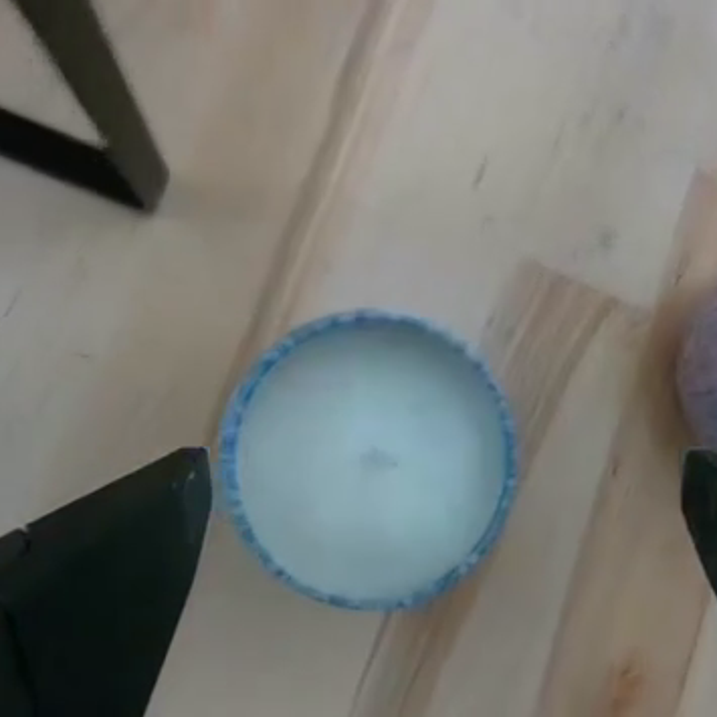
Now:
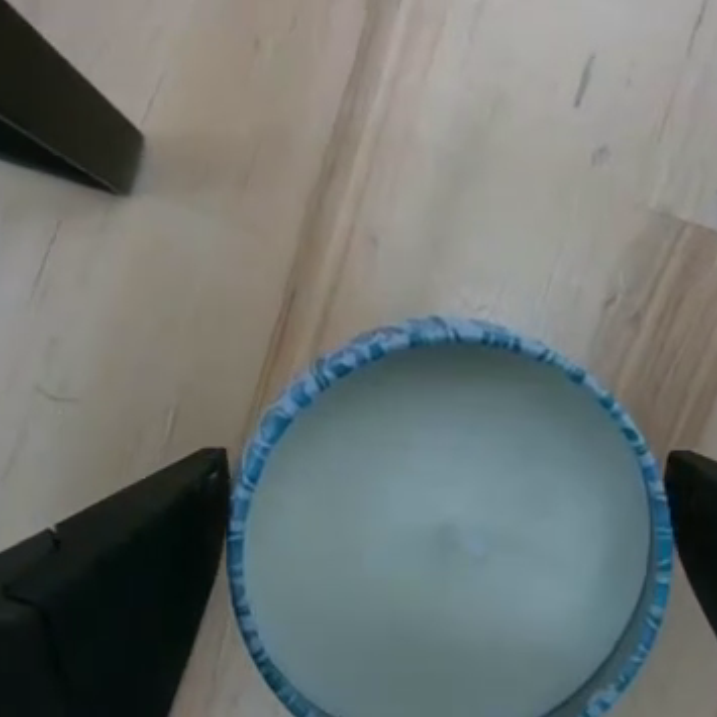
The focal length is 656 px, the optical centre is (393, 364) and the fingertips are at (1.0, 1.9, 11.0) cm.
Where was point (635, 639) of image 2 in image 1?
[492, 524]
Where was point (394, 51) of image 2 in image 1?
[348, 142]
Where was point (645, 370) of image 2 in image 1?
[514, 370]
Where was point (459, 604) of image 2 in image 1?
[377, 506]
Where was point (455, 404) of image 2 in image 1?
[381, 368]
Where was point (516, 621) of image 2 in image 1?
[415, 519]
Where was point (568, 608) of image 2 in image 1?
[448, 507]
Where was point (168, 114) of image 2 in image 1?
[188, 161]
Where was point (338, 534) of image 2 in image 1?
[296, 453]
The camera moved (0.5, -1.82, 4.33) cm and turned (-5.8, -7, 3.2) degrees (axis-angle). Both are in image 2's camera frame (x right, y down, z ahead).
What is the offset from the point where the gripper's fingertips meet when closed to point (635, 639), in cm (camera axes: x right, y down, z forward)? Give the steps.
In image 1: (492, 524)
Lens distortion: small
Corrected for the turn = (492, 524) rotated by (5.8, 7, -3.2) degrees = (580, 450)
Disparity in y = 450 - 639 = -189 px
Pixels from centre = 450 - 364 = 86 px
Depth = (focal length * move down - pixels from centre * move ahead) / disparity = (656 * (-1.82) - 86 * 4.33) / (-189) = (-1193.92 - 372.38) / (-189) = -1566.3 / (-189) = 8.3 cm
Right of the camera = (x - centre x) * depth / focal length = (635 - 393) * 8.3 / 656 = 3.1 cm
Down from the camera = (y - centre y) * depth / focal length = (639 - 364) * 8.3 / 656 = 3.5 cm
From the fingertips = (right, down, depth) - fingertips = (3.1, 3.5, 8.3) - (1.0, 1.9, 11.0) = (2.1, 1.6, -2.7) cm
Between the fingers? maybe
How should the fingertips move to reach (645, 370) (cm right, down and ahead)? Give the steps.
In image 1: (514, 370)
Lens distortion: small
Corrected for the turn = (514, 370) rotated by (5.8, 7, -3.2) degrees = (598, 293)
Disparity in y = 293 - 370 = -77 px
Pixels from centre = 293 - 364 = -71 px
Depth = (focal length * move down - pixels from centre * move ahead) / disparity = (656 * (-1.82) - (-71) * 4.33) / (-77) = (-1193.92 - (-307.43)) / (-77) = -886.49 / (-77) = 11.5 cm
Right of the camera = (x - centre x) * depth / focal length = (645 - 393) * 11.5 / 656 = 4.4 cm
Down from the camera = (y - centre y) * depth / focal length = (370 - 364) * 11.5 / 656 = 0.1 cm
From the fingertips = (right, down, depth) - fingertips = (4.4, 0.1, 11.5) - (1.0, 1.9, 11.0) = (3.4, -1.8, 0.5) cm
Between the fingers? maybe
